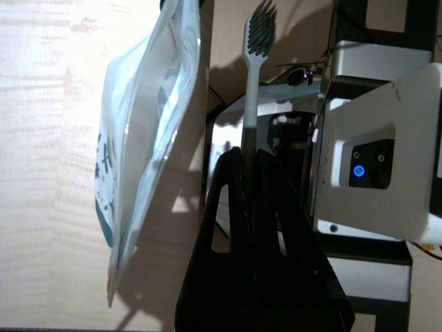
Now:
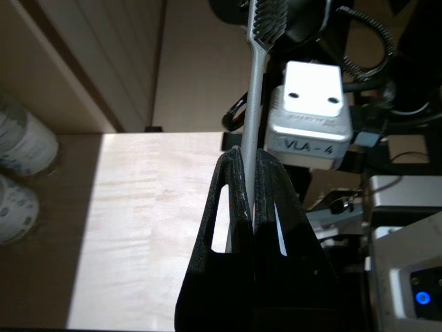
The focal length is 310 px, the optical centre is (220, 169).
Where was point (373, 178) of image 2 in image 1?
[341, 43]
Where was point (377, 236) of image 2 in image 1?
[330, 107]
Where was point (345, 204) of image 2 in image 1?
[304, 75]
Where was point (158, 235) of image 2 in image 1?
[76, 75]
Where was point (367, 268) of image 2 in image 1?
[313, 140]
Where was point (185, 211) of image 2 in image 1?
[110, 48]
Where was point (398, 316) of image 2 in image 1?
[333, 184]
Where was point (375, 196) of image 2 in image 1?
[337, 64]
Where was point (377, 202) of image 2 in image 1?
[338, 72]
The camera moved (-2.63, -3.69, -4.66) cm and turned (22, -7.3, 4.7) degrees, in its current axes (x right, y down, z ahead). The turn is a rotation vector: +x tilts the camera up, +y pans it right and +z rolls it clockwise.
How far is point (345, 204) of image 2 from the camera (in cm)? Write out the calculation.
Same point in image 1: (304, 75)
Lens distortion: small
Corrected for the turn = (304, 75) rotated by (-22, 7.3, -4.7) degrees = (340, 187)
Parallax in y = 187 - 204 = -17 px
Pixels from centre = 187 - 169 = 18 px
Depth = (focal length * move down - pixels from centre * move ahead) / parallax = (310 * (-3.69) - 18 * (-4.66)) / (-17) = (-1143.9 - (-83.88)) / (-17) = -1060.02 / (-17) = 62.4 cm
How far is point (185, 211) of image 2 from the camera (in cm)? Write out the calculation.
Same point in image 1: (110, 48)
Lens distortion: small
Corrected for the turn = (110, 48) rotated by (-22, 7.3, -4.7) degrees = (155, 181)
Parallax in x = 155 - 185 = -30 px
Pixels from centre = 155 - 220 = -65 px
Depth = (focal length * move right - pixels from centre * move ahead) / parallax = (310 * (-2.63) - (-65) * (-4.66)) / (-30) = (-815.3 - 302.9) / (-30) = -1118.2 / (-30) = 37.3 cm
